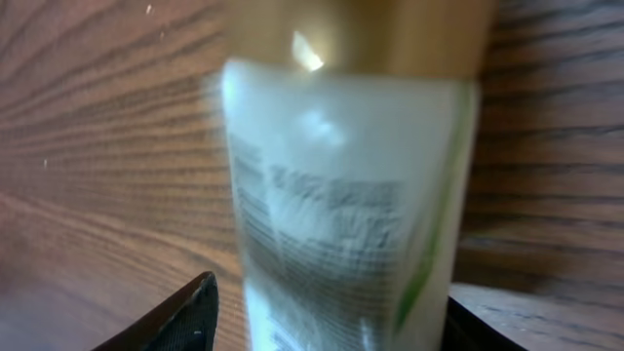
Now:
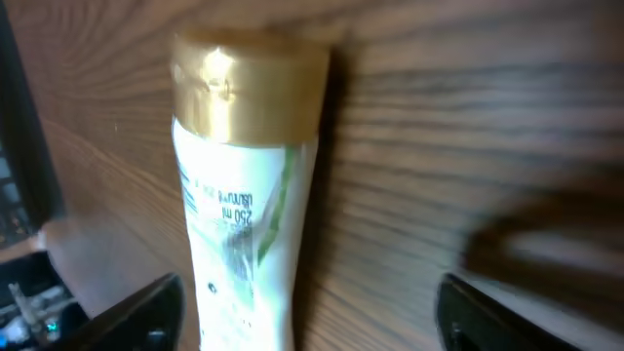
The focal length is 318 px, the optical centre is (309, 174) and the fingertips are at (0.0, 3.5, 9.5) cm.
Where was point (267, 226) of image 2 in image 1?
[419, 251]
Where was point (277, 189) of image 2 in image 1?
[441, 172]
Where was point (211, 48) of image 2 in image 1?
out of view
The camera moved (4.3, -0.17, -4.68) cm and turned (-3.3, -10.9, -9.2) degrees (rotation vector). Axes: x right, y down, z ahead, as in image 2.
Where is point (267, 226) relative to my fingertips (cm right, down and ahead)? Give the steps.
In image 1: (419, 251)
Lens distortion: small
Corrected for the turn = (419, 251) rotated by (3.3, 10.9, 9.2) degrees = (476, 260)
Parallax in x = 476 - 267 = 209 px
Pixels from centre = 476 - 309 = 167 px
Depth = (focal length * move right - pixels from centre * move ahead) / parallax = (318 * 4.3 - 167 * (-4.68)) / 209 = (1367.4 - (-781.56)) / 209 = 2148.96 / 209 = 10.3 cm
Right of the camera = (x - centre x) * depth / focal length = (267 - 309) * 10.3 / 318 = -1.4 cm
Down from the camera = (y - centre y) * depth / focal length = (226 - 174) * 10.3 / 318 = 1.7 cm
Offset = (right, down, depth) - fingertips = (-1.4, 1.7, 10.3) - (0.0, 3.5, 9.5) = (-1.4, -1.8, 0.8) cm
If I closed now, would that point be between the fingertips? maybe
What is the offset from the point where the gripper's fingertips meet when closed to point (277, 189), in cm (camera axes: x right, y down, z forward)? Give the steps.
In image 1: (441, 172)
Lens distortion: small
Corrected for the turn = (441, 172) rotated by (3.3, 10.9, 9.2) degrees = (519, 181)
Parallax in x = 519 - 277 = 242 px
Pixels from centre = 519 - 309 = 210 px
Depth = (focal length * move right - pixels from centre * move ahead) / parallax = (318 * 4.3 - 210 * (-4.68)) / 242 = (1367.4 - (-982.8)) / 242 = 2350.2 / 242 = 9.7 cm
Right of the camera = (x - centre x) * depth / focal length = (277 - 309) * 9.7 / 318 = -1.0 cm
Down from the camera = (y - centre y) * depth / focal length = (189 - 174) * 9.7 / 318 = 0.5 cm
Offset = (right, down, depth) - fingertips = (-1.0, 0.5, 9.7) - (0.0, 3.5, 9.5) = (-1.0, -3.0, 0.2) cm
If I closed now, would that point be between the fingertips? no
